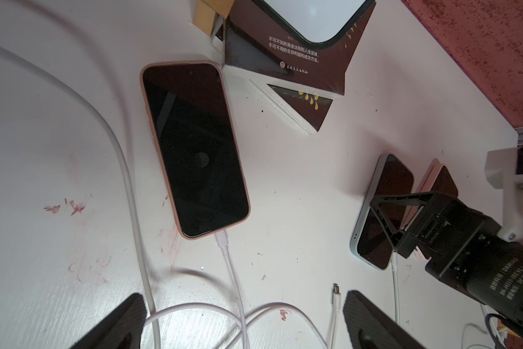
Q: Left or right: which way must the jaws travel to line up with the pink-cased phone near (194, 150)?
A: Left
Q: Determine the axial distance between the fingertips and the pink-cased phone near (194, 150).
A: Approximately 12.3cm
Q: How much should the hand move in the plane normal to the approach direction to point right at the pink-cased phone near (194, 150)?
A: Left 4.7cm, then up 2.6cm
